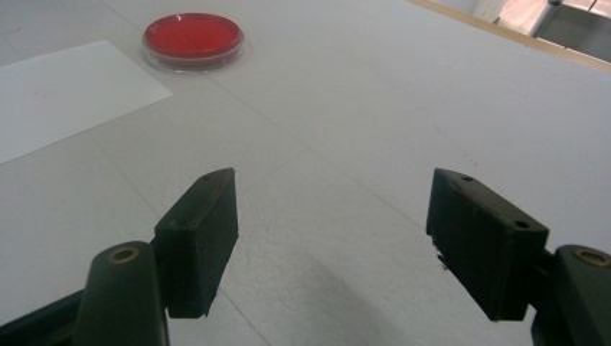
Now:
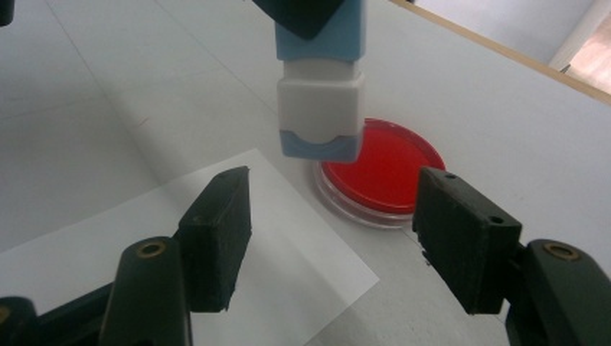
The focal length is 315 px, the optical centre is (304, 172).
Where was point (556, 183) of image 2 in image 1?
[344, 49]
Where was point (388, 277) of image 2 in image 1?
[184, 96]
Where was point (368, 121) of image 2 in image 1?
[193, 15]
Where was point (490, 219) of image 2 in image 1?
on the gripper
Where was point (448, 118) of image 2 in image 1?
[277, 19]
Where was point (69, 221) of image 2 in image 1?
out of view
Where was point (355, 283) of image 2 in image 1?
[158, 99]
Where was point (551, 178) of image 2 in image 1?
[341, 46]
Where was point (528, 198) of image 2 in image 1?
[315, 57]
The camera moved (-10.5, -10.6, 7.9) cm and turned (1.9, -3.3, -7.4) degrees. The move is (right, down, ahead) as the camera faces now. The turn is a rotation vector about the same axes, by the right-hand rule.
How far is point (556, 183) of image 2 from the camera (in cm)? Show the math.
Same point in image 1: (344, 49)
Lens distortion: small
With the camera's turn undone = (344, 49) rotated by (-1.9, 3.3, 7.4) degrees = (377, 67)
Disparity in x = 377 − 556 = -179 px
Pixels from centre = 377 − 304 = 73 px
Depth = (focal length × move right − pixels from centre × move ahead) ÷ disparity = (315 × (-10.5) − 73 × 7.9) ÷ (-179) = (-3307.5 − 576.7) ÷ (-179) = -3884.2 ÷ (-179) = 21.7 cm
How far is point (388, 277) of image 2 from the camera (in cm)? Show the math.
Same point in image 1: (184, 96)
Lens distortion: small
With the camera's turn undone = (184, 96) rotated by (-1.9, 3.3, 7.4) degrees = (215, 95)
Disparity in y = 95 − 277 = -182 px
Pixels from centre = 95 − 172 = -77 px
Depth = (focal length × move down − pixels from centre × move ahead) ÷ disparity = (315 × (-10.6) − (-77) × 7.9) ÷ (-182) = (-3339 − (-608.3)) ÷ (-182) = -2730.7 ÷ (-182) = 15.0 cm
